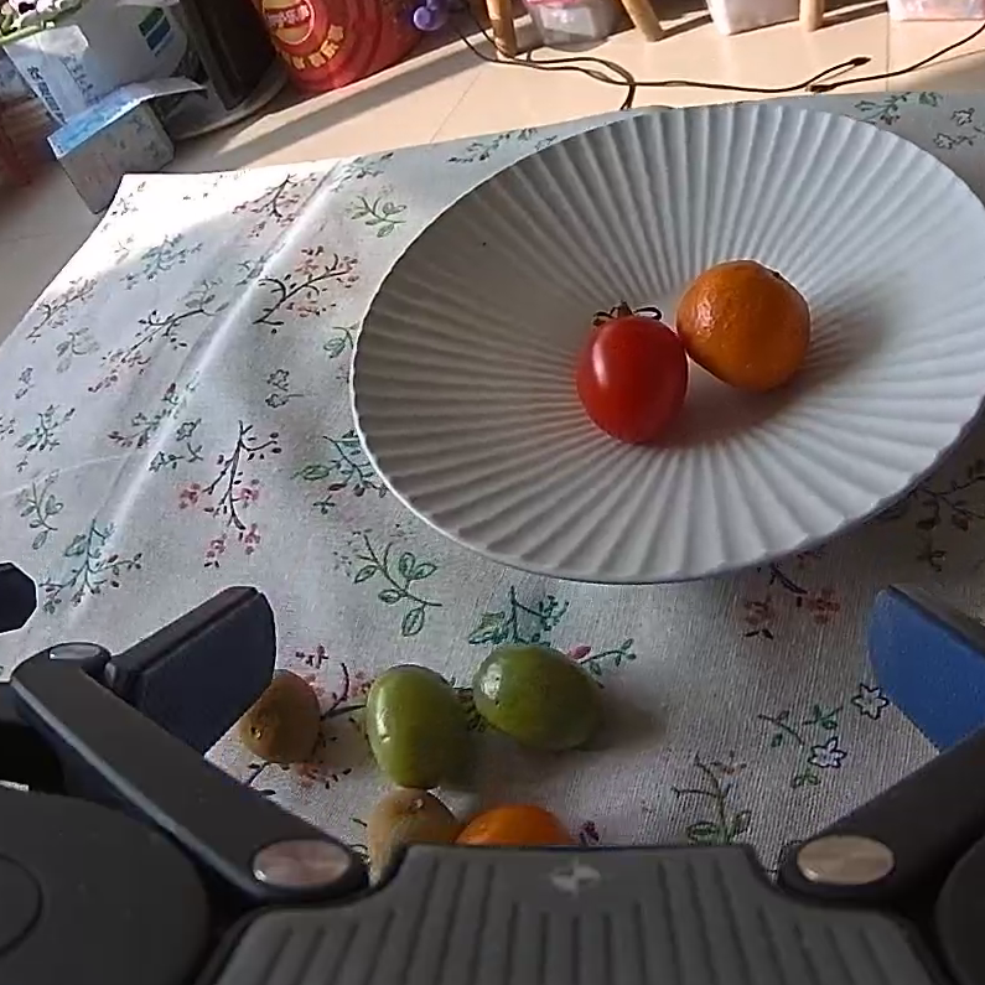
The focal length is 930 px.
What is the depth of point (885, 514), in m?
0.24
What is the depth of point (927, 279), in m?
0.27
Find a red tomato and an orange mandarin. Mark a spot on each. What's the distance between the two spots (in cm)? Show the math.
Red tomato: at (632, 377), depth ≈ 26.7 cm
Orange mandarin: at (744, 325), depth ≈ 26.3 cm
Difference across the image ≈ 3.5 cm
Depth difference = 26.7 - 26.3 = 0.4 cm
Total distance = sqrt(difference across the image^2 + depth difference^2) = sqrt(3.5^2 + 0.4^2) = 3.5 cm
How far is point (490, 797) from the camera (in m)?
0.22
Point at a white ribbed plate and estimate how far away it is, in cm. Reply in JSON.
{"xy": [890, 207], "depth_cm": 29.2}
